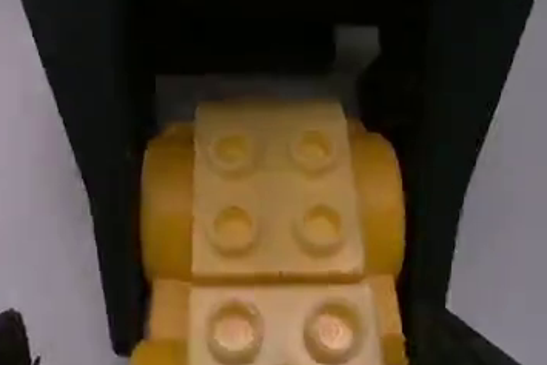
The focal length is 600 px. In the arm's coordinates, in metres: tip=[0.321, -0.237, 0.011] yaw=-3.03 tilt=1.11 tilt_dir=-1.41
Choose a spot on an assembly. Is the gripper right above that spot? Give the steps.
Assembly: at (275, 279)
Spot straight below the gripper: (224, 350)
Gap right in the picture ≈ 0.009 m
Gap up in the picture ≈ 0.012 m
Picture right, in the arm's axes = (cos(yaw), sin(yaw)) = (cos(-3.03), sin(-3.03)) = (-0.994, -0.111)
Picture up, in the arm's axes = (-sin(yaw), cos(yaw)) = (0.111, -0.994)
Move = gap right * picture right + gap up * picture up = 0.009 * (-0.994, -0.111) + 0.012 * (0.111, -0.994) = (-0.008, -0.013) m
New position = tip + move = (0.321, -0.237) + (-0.008, -0.013) = (0.313, -0.250) m
Length of the move = sqrt((-0.008)^2 + (-0.013)^2) = 0.015 m
Lined up (within 0.02 m)? 0.015 < 0.02, so yes
